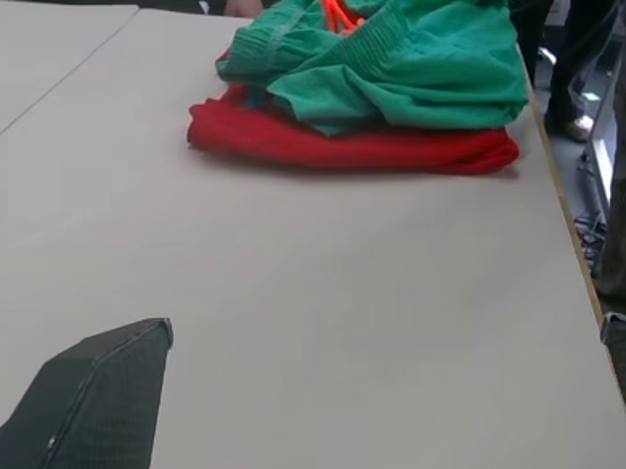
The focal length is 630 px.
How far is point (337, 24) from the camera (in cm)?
48.4
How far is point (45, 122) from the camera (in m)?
0.477
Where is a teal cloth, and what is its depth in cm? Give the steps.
Pixel: (430, 61)
Edge pixels: (223, 59), (515, 47)
Size in the image = √((515 - 223)² + (59 - 47)²) = 292 px
True size ≈ 21.2 cm
Depth = focal length · true size / size in the image = 630 · 21.2 / 292 = 45.7 cm
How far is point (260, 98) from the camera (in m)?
0.465
